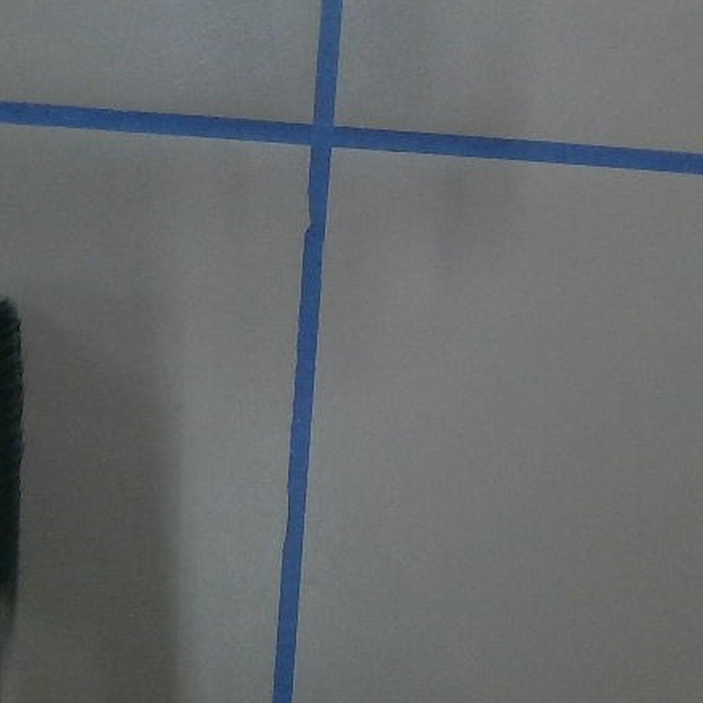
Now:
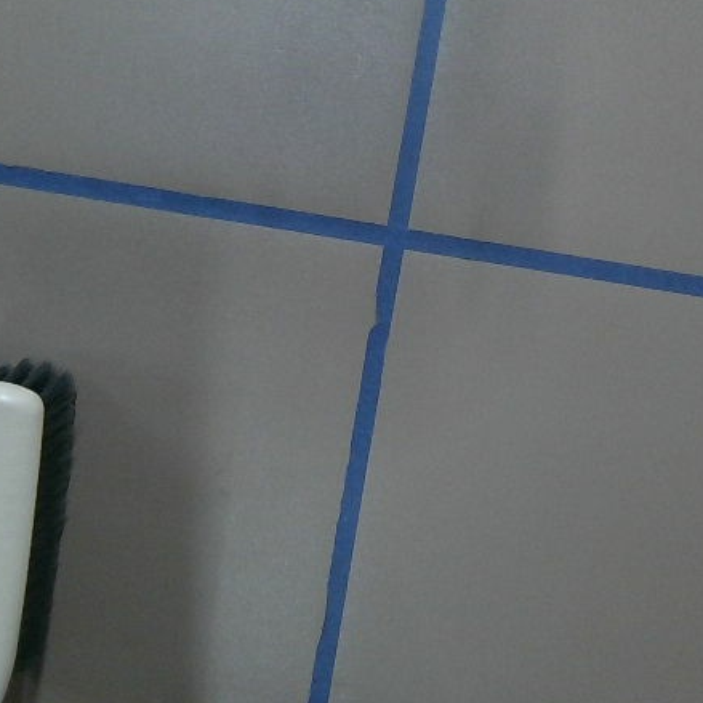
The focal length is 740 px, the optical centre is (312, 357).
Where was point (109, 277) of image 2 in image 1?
[40, 201]
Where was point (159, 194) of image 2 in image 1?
[81, 112]
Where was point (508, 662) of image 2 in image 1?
[471, 548]
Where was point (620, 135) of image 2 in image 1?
[539, 11]
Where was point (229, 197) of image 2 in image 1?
[152, 109]
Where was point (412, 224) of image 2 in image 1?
[337, 121]
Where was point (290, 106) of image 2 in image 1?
[204, 11]
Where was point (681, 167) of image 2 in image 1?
[603, 39]
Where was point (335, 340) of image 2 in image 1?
[272, 244]
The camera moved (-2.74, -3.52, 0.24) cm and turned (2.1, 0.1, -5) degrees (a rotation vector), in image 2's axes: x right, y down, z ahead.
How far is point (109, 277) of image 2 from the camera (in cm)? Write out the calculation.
Match in image 1: (40, 201)
Lens distortion: small
With the camera's turn undone = (40, 201) rotated by (-2.1, -0.1, 5) degrees = (54, 206)
Parallax in y = 206 - 277 = -71 px
Pixels from centre = 206 - 357 = -151 px
Depth = (focal length × move down - pixels from centre × move ahead) / parallax = (740 × (-3.52) - (-151) × 0.24) / (-71) = (-2604.8 - (-36.24)) / (-71) = -2568.56 / (-71) = 36.2 cm
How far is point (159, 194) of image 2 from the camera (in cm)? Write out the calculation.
Match in image 1: (81, 112)
Lens distortion: small
With the camera's turn undone = (81, 112) rotated by (-2.1, -0.1, 5) degrees = (103, 123)
Parallax in y = 123 - 194 = -71 px
Pixels from centre = 123 - 357 = -234 px
Depth = (focal length × move down - pixels from centre × move ahead) / parallax = (740 × (-3.52) - (-234) × 0.24) / (-71) = (-2604.8 - (-56.16)) / (-71) = -2548.64 / (-71) = 35.9 cm
